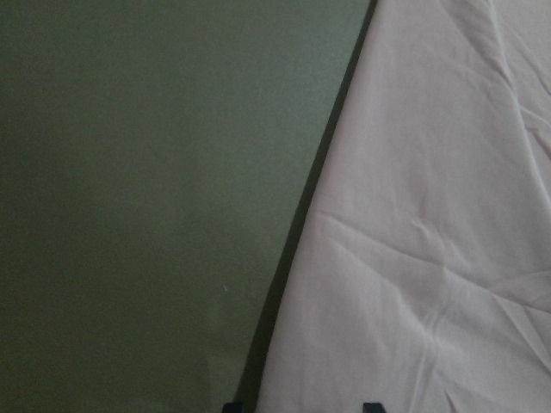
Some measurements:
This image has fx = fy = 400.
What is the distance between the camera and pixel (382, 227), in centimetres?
Around 20.1 cm.
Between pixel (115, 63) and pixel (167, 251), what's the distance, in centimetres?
Around 7.8 cm.
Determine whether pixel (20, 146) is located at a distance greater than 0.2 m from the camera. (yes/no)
No.
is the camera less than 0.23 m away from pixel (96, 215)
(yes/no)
Yes.
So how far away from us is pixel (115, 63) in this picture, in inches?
Around 6.3 in.
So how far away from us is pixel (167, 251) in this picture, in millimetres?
Around 163 mm.
